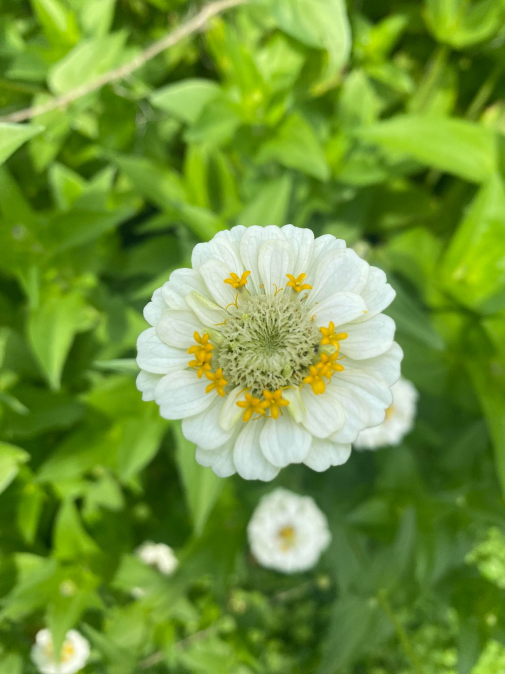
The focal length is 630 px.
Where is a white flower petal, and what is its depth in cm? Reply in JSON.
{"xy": [254, 248], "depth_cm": 10.9}
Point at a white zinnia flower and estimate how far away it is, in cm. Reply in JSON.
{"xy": [270, 349], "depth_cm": 11.7}
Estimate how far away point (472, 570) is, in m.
0.189
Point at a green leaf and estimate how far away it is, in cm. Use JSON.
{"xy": [437, 143], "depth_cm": 19.4}
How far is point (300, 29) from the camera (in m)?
0.187
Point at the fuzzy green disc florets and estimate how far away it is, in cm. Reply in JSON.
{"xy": [268, 344], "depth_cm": 11.7}
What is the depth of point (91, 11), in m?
0.192
